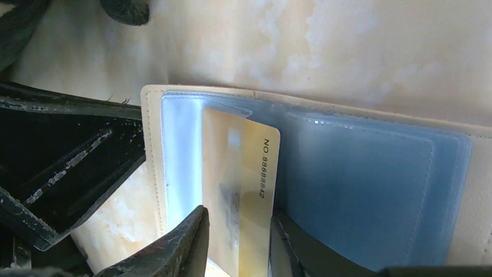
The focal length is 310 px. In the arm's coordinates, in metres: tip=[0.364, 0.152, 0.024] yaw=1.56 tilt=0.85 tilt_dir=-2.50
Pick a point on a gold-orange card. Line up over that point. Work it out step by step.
Gold-orange card: pixel (242, 181)
Spot straight below the gripper: (240, 211)
Error right in the image ≈ 0.008 m
Error up in the image ≈ 0.019 m
Image right, in the arm's axes = (cos(yaw), sin(yaw)) = (cos(1.56), sin(1.56)) = (0.011, 1.000)
Image up, in the arm's axes = (-sin(yaw), cos(yaw)) = (-1.000, 0.011)
Move = error right × image right + error up × image up = 0.008 × (0.011, 1.000) + 0.019 × (-1.000, 0.011) = (-0.019, 0.008) m
New position = tip + move = (0.364, 0.152) + (-0.019, 0.008) = (0.345, 0.160) m
Length of the move = √((-0.019)² + 0.008²) = 0.021 m
Lined up before moving (within 0.02 m)? 0.021 ≥ 0.02, so no
